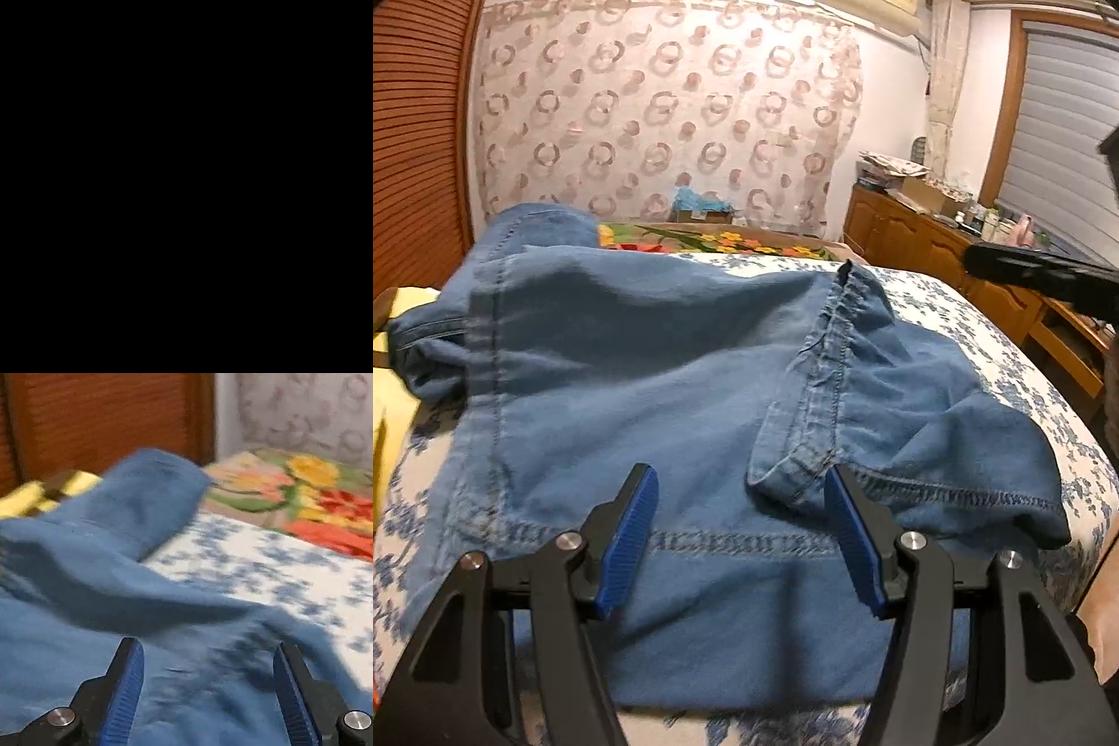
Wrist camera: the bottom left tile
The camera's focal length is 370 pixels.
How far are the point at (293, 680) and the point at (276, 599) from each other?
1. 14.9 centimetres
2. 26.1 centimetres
2

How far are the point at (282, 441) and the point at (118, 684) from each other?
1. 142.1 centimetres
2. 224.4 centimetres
2

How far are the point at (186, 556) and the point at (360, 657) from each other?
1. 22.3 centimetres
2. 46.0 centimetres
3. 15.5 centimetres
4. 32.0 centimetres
1

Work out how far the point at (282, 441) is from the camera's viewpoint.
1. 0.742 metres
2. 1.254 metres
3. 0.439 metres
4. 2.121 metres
4

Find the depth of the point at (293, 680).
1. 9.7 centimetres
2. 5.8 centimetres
1

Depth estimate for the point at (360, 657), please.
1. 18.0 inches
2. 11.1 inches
2

